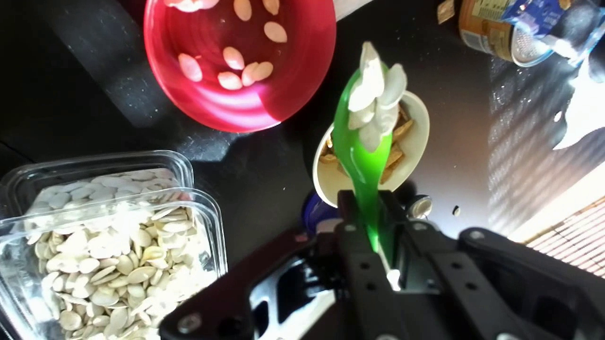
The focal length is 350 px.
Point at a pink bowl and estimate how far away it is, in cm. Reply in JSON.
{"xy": [227, 115], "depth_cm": 24.6}
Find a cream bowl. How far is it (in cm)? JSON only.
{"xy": [418, 147], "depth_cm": 31.1}
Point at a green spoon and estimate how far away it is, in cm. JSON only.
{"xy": [362, 165], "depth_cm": 15.4}
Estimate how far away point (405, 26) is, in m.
0.310
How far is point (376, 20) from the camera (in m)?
0.295
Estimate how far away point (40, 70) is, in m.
0.212
